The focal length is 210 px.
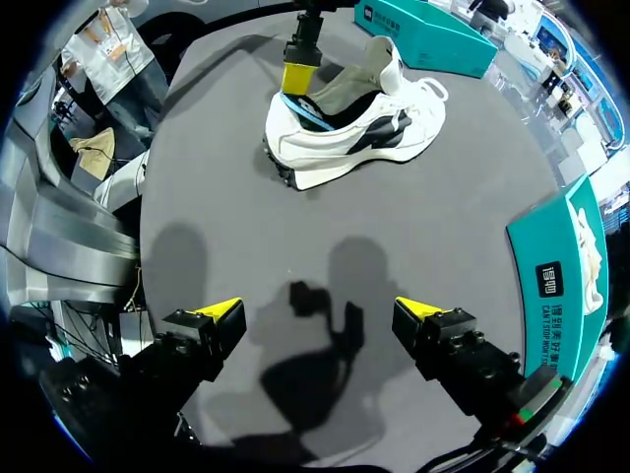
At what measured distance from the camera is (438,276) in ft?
0.78

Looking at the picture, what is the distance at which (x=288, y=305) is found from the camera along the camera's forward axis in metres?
0.24

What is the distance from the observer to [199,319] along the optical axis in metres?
0.07

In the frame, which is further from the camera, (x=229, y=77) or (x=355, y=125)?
(x=229, y=77)

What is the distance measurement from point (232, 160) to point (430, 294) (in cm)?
34.3

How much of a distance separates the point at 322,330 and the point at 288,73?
0.871 feet

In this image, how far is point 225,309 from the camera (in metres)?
0.09

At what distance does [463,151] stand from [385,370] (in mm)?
368

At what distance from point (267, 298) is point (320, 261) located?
0.261 ft

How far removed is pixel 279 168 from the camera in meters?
0.26

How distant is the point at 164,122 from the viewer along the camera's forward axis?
1.099 ft

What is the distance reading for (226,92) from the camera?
1.130 ft

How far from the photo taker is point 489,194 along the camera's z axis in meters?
0.27

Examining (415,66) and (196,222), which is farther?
(415,66)

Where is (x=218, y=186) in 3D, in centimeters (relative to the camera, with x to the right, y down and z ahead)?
(-15.1, -6.1, 28.2)

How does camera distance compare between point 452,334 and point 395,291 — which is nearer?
point 452,334

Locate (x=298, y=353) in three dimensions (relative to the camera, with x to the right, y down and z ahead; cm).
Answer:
(-2.5, 15.2, 21.9)

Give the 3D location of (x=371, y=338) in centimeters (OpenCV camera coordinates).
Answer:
(6.3, 13.4, 22.1)

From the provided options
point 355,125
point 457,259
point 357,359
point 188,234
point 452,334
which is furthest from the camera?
point 188,234

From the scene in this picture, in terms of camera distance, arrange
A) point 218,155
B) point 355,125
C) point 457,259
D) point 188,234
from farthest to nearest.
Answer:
point 218,155, point 188,234, point 457,259, point 355,125

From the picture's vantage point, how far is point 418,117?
23.3cm

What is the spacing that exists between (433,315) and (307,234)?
196mm

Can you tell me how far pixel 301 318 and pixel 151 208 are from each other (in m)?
0.31
